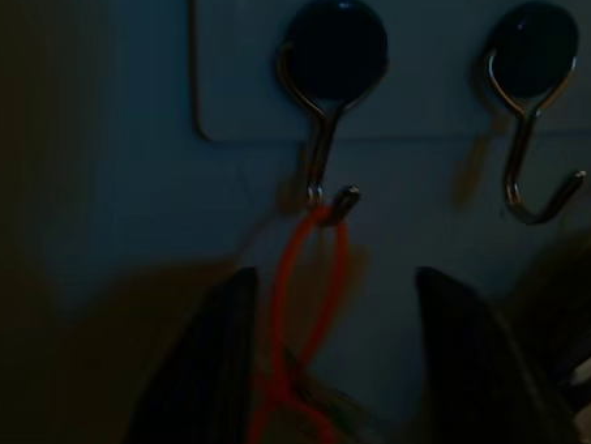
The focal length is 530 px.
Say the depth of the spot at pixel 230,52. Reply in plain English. It's roughly 100 mm from the lens.
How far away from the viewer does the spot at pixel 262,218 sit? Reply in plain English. 120 mm.
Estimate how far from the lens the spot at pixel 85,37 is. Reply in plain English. Maybe 94 mm.
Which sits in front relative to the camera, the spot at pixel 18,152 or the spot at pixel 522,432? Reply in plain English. That's the spot at pixel 522,432.
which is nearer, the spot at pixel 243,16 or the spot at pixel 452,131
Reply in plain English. The spot at pixel 243,16, I think.
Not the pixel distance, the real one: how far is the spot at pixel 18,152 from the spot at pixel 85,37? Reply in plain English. Roughly 25 mm in a straight line.
